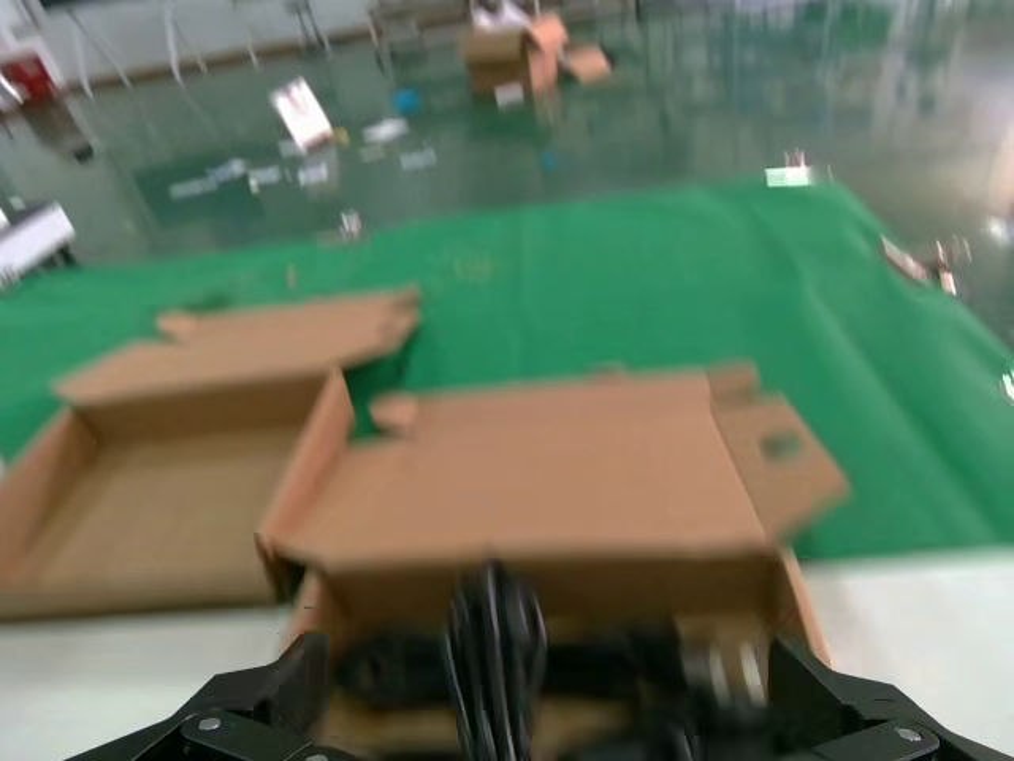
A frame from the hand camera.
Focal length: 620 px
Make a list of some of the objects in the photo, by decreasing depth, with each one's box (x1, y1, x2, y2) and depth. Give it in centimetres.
red object: [0, 54, 57, 105]; 669.7 cm
blue object: [393, 87, 421, 116]; 464.7 cm
open cardboard box: [461, 14, 567, 97]; 412.1 cm
open cardboard box: [0, 292, 418, 620]; 50.6 cm
green cloth: [0, 181, 1014, 558]; 46.6 cm
open cardboard box: [260, 366, 846, 751]; 36.2 cm

